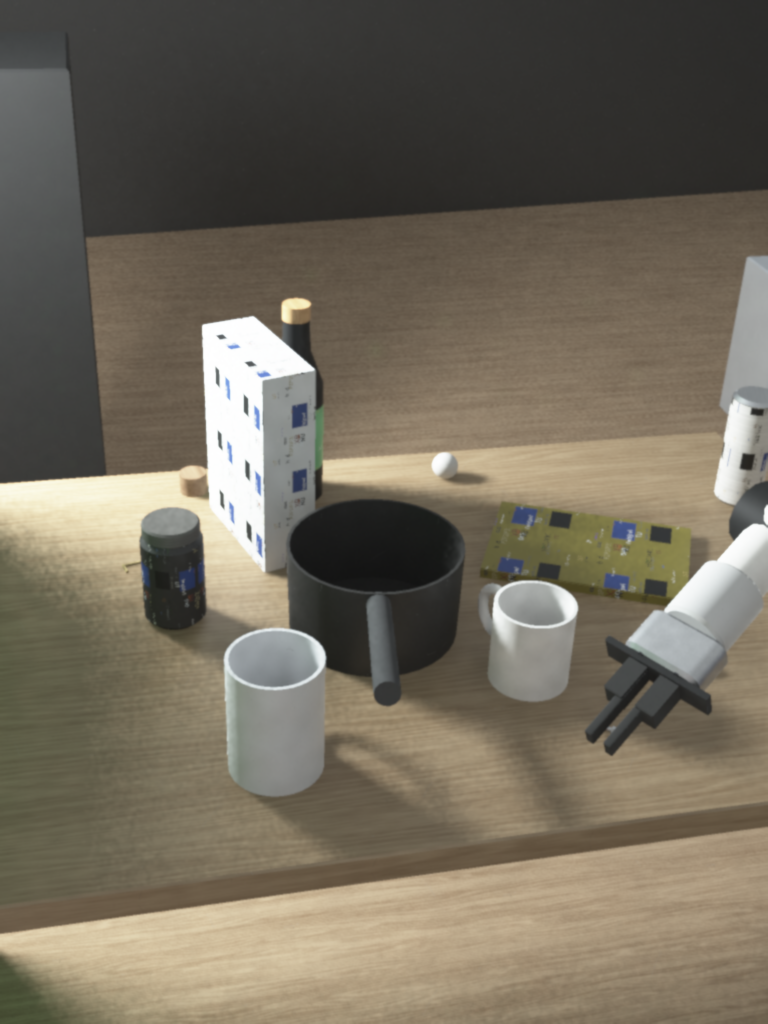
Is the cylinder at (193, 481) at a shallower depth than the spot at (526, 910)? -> yes
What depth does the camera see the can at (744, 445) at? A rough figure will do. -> 1.4 m
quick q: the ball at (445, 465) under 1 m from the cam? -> no
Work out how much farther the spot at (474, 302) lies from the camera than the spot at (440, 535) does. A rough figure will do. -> 2.8 m
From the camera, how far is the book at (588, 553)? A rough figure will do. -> 1.4 m
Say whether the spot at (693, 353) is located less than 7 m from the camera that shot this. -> yes
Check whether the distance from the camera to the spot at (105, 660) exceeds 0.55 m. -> yes
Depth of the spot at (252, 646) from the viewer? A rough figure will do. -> 1.1 m
